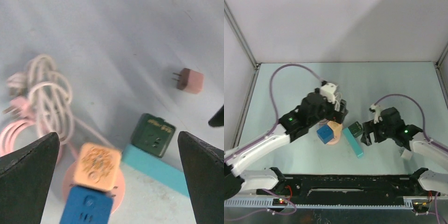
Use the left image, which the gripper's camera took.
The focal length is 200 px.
How far apart are the jaw tips and the orange cube at 97,165?
139 mm.

How far must the end effector move forward until its tips are level with the pink plug at 190,81?
221 mm.

Left/right offset of the pink plug at 190,81 with respect to the end effector?
Right: 141 mm.

